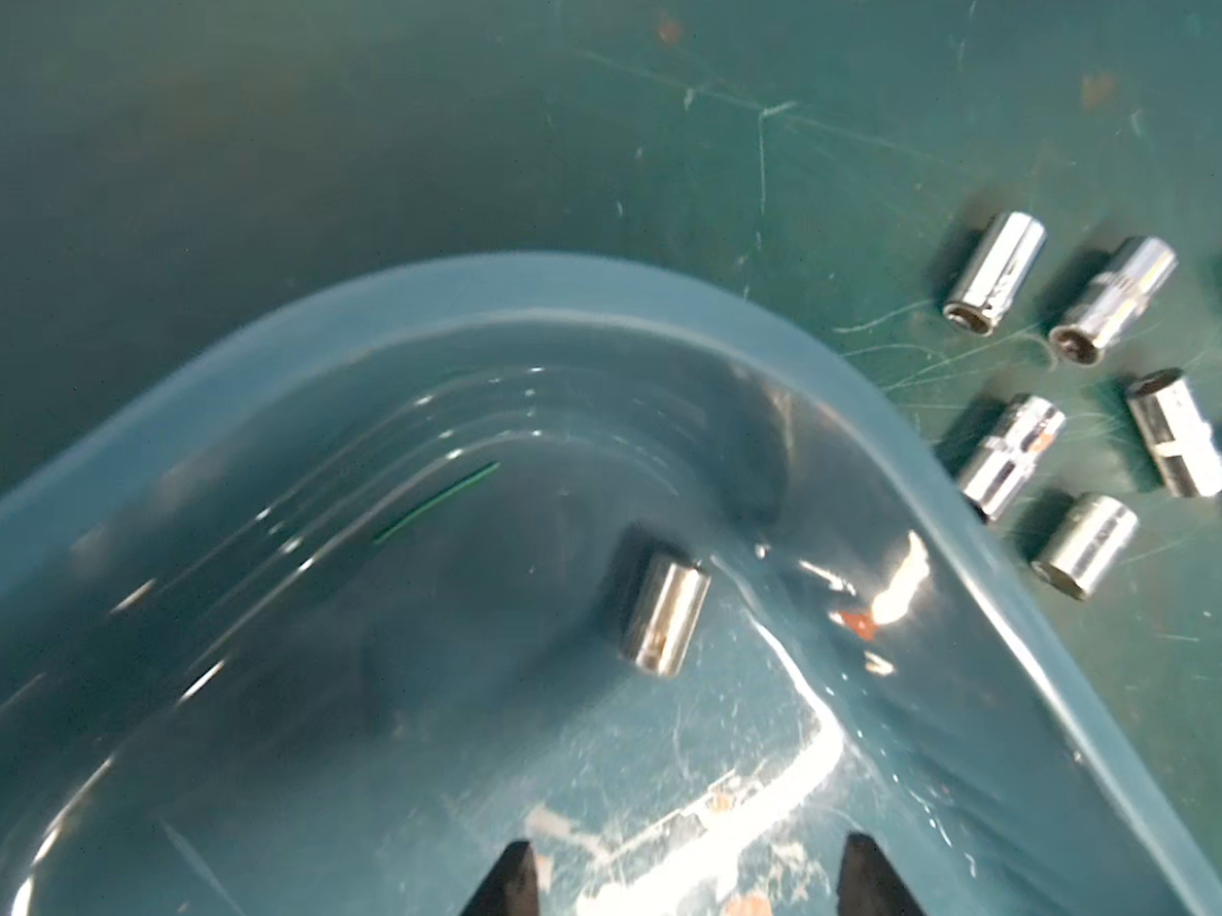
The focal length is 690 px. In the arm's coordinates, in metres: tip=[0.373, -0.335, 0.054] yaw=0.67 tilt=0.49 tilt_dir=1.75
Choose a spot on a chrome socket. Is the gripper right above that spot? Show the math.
Chrome socket: pixel (663, 611)
Where the gripper would land: (648, 706)
Offset right in the picture ≈ 0.002 m
Offset up in the picture ≈ 0.017 m
Picture right, in the arm's axes = (cos(yaw), sin(yaw)) = (cos(0.67), sin(0.67)) = (0.784, 0.621)
Picture up, in the arm's axes = (-sin(yaw), cos(yaw)) = (-0.621, 0.784)
Move = offset right * picture right + offset up * picture up = 0.002 * (0.784, 0.621) + 0.017 * (-0.621, 0.784) = (-0.009, 0.015) m
Goal = tip + move = (0.373, -0.335) + (-0.009, 0.015) = (0.364, -0.320) m
Length of the move = sqrt((-0.009)^2 + 0.015^2) = 0.017 m
Lined up (within 0.02 m)? 0.017 < 0.02, so yes
